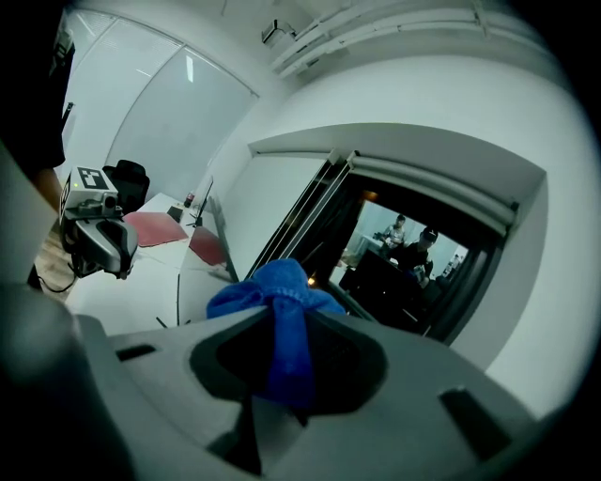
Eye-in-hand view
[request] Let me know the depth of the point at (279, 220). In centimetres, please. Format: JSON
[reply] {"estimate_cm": 80.2}
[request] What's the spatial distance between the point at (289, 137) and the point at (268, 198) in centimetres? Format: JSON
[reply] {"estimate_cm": 45.4}
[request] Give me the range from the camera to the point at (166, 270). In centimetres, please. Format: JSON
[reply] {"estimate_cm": 55.4}
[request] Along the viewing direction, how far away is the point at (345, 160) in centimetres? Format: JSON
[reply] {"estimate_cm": 72.5}
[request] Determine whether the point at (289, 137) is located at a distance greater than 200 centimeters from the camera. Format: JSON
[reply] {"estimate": false}
